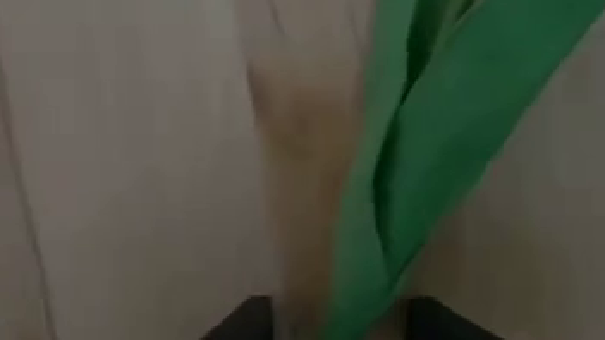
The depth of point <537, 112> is 0.103 metres.
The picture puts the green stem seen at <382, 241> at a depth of 0.104 metres.
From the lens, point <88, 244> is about 0.103 metres away.
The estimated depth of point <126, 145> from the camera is 0.103 metres.
